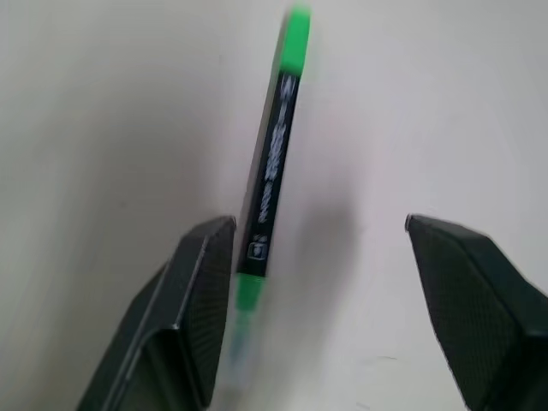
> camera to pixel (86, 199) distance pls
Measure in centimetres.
11.4 centimetres
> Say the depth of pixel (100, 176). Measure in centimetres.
11.7 centimetres
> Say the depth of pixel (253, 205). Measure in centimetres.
12.2 centimetres
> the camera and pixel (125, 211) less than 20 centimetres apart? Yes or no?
Yes
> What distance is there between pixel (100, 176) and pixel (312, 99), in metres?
0.087 metres
